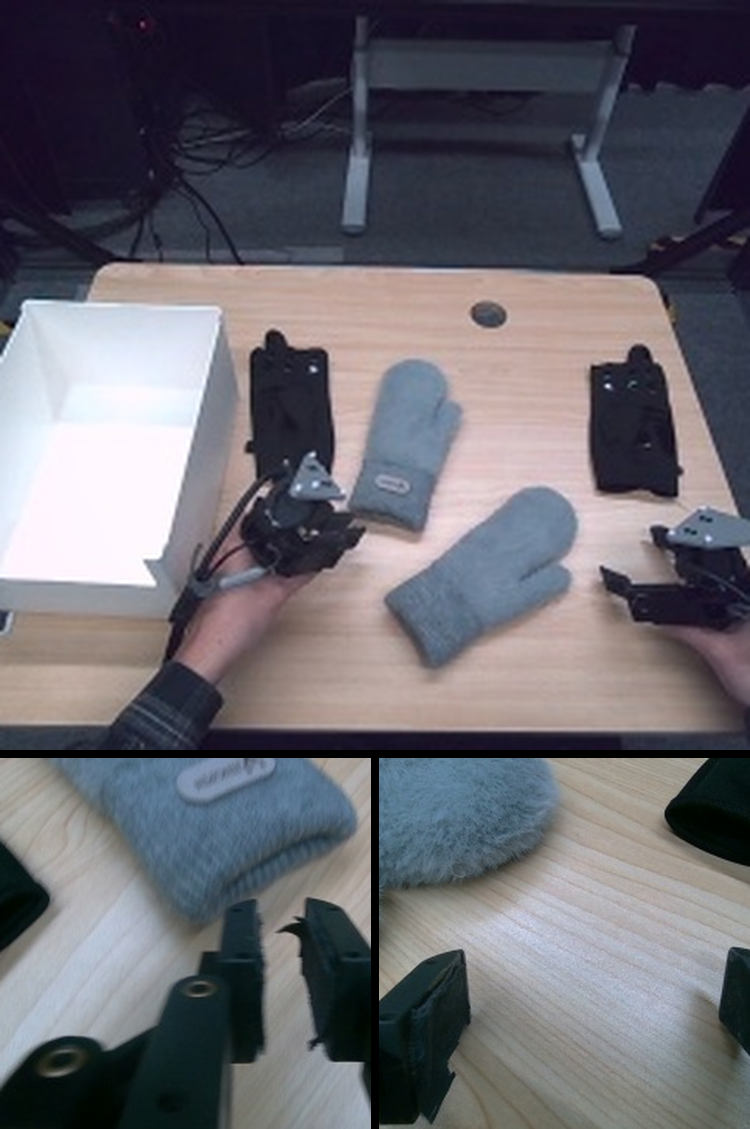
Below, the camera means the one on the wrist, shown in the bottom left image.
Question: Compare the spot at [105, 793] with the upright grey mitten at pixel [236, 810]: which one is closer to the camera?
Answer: upright grey mitten at pixel [236, 810]

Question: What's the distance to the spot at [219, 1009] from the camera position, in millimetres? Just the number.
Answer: 70

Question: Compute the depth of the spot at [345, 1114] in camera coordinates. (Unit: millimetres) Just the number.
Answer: 116

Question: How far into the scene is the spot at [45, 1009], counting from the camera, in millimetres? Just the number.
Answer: 138

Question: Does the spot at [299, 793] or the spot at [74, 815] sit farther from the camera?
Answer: spot at [74, 815]

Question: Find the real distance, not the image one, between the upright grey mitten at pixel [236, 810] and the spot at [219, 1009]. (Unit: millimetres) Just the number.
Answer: 85

